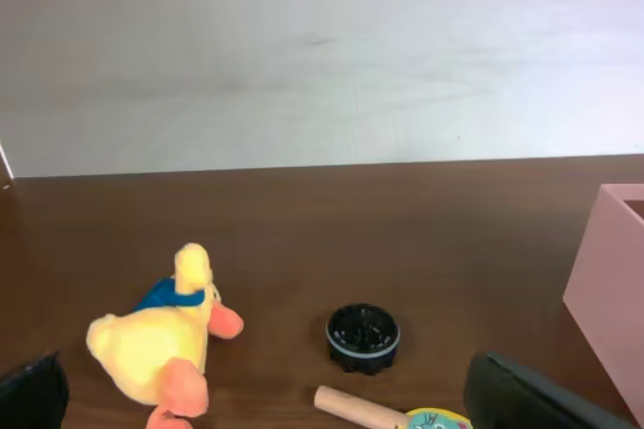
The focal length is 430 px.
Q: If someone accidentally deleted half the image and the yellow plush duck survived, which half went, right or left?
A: right
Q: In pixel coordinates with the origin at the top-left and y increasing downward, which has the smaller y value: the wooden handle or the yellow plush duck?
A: the yellow plush duck
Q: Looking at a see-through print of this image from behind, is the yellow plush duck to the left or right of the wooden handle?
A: right
